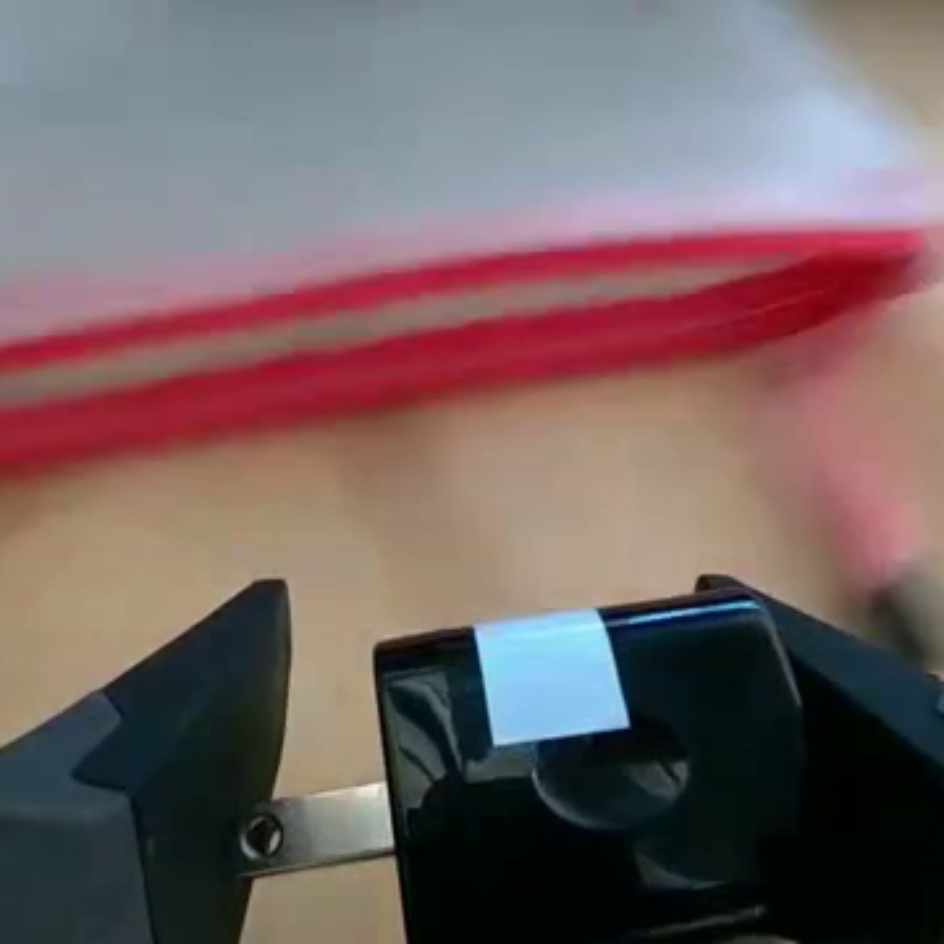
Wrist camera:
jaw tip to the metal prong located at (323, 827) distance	3.8 centimetres
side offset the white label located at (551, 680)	0.1 centimetres right
